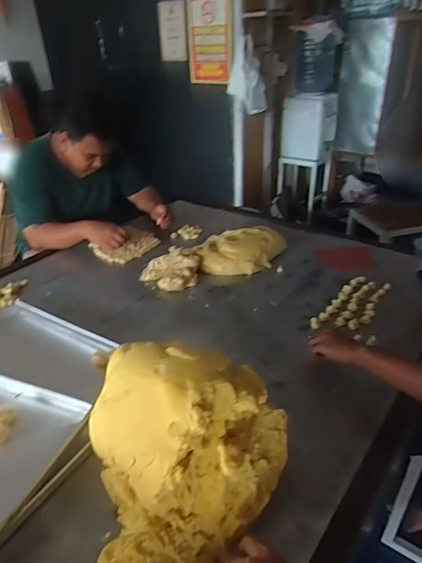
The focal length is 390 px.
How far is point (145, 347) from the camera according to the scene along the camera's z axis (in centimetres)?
61.4

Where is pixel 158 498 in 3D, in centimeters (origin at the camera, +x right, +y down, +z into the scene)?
(-6.8, 28.3, 51.3)

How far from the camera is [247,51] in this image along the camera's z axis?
7.824ft

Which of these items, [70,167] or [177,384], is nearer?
[177,384]

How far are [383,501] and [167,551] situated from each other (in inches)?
34.08

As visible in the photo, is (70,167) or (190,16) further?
(190,16)

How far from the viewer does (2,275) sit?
1.28 metres

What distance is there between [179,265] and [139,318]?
0.673 feet

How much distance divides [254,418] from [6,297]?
796 mm

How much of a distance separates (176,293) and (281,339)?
0.35 metres

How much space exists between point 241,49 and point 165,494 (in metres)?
2.52

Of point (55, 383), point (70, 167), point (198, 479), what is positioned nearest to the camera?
point (198, 479)

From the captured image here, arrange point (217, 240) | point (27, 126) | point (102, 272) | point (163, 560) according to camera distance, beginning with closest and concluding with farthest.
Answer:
1. point (163, 560)
2. point (102, 272)
3. point (217, 240)
4. point (27, 126)

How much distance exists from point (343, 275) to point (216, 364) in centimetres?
68.9

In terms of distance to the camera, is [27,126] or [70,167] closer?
[70,167]

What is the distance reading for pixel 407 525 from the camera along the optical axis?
3.556 ft

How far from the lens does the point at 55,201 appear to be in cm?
145.6

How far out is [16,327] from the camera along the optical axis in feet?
3.25

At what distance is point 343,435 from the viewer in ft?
2.24

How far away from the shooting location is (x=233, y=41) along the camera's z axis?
2375 millimetres

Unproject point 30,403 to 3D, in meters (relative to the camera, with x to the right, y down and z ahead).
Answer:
(-0.335, 0.226, 0.731)

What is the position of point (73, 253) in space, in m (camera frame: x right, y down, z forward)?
(-0.457, -0.094, 1.313)

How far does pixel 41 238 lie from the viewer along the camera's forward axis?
4.287 feet
